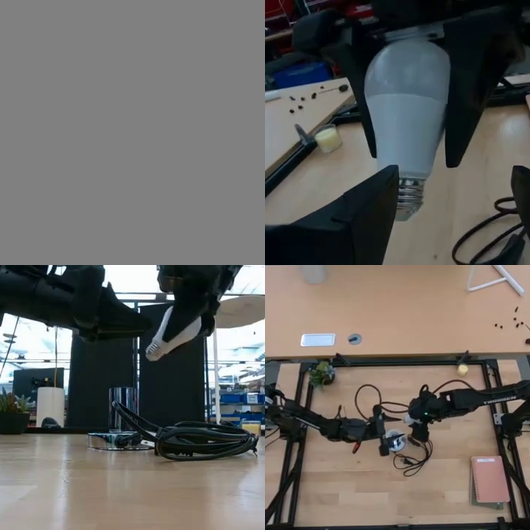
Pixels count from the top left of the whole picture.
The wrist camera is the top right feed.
<question>Estimate the left/right move needed to align the gripper with the lightbulb at pixel (406,110). Answer in cm.</question>
<answer>left by 2.5</answer>
<question>What is the remaining forward travel for the fingers to reach the lightbulb at pixel (406,110) (cm)?</question>
<answer>3.0</answer>
